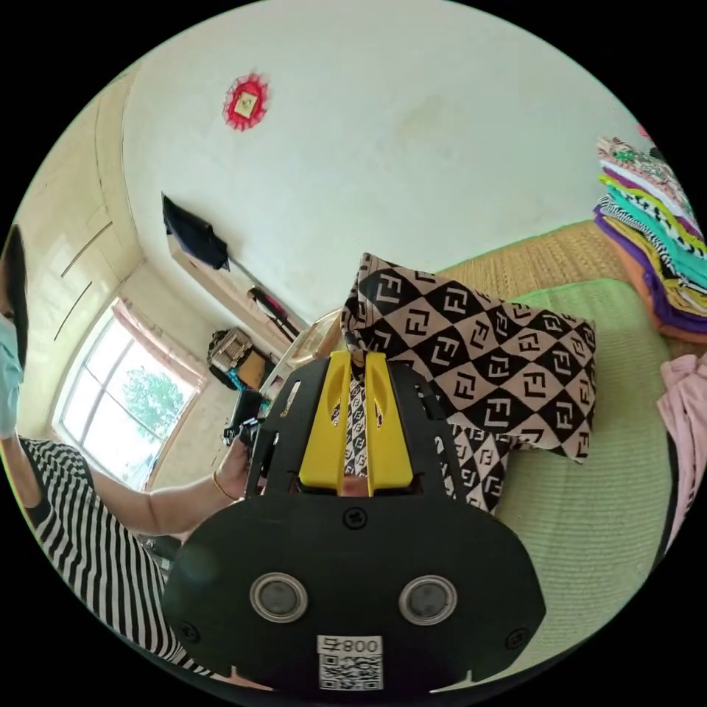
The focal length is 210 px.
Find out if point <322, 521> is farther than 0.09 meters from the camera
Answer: no
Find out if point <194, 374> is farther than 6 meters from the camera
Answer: no
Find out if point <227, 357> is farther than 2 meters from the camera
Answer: yes
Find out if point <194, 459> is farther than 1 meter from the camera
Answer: yes
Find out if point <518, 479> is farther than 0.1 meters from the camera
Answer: yes
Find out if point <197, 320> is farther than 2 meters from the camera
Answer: yes
